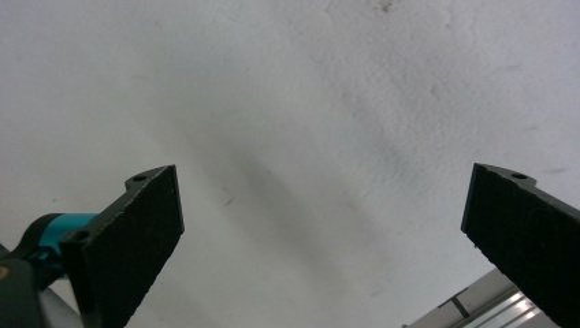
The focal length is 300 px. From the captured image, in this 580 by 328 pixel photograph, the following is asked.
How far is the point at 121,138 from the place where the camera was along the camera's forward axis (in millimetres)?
131

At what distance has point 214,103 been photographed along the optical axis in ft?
0.420

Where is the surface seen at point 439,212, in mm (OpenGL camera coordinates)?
(70, -23, -138)

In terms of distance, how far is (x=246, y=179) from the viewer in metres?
0.134

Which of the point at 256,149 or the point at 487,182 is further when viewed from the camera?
the point at 256,149

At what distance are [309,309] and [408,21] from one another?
139 millimetres

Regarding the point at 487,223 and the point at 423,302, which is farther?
the point at 423,302

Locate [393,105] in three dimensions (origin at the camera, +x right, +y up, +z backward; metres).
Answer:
(0.045, 0.025, -0.129)

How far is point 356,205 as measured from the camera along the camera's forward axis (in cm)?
13.7

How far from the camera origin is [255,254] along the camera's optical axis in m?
0.141

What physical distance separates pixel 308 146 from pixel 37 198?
126 millimetres

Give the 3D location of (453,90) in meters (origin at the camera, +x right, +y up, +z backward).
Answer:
(0.071, 0.031, -0.128)

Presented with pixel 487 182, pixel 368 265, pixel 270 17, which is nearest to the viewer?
pixel 487 182

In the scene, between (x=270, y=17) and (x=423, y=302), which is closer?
(x=270, y=17)

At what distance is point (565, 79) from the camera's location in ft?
0.418

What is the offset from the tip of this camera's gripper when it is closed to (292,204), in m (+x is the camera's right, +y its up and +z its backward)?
(-0.008, -0.012, -0.024)

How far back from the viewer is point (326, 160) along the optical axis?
0.133 meters

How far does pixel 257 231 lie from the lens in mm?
139

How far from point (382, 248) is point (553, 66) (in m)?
0.108

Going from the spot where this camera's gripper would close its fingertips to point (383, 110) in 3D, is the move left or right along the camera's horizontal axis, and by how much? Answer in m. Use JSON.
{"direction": "right", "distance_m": 0.032}

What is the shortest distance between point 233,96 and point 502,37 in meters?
0.116

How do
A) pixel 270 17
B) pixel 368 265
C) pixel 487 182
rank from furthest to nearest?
pixel 368 265
pixel 270 17
pixel 487 182

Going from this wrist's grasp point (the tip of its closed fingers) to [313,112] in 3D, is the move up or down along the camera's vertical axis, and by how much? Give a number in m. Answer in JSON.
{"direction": "up", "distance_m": 0.029}

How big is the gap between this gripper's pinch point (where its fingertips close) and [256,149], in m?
0.033

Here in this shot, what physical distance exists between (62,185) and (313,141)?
0.381 ft

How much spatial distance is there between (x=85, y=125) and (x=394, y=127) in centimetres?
13.6

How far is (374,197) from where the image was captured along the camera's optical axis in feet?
0.446
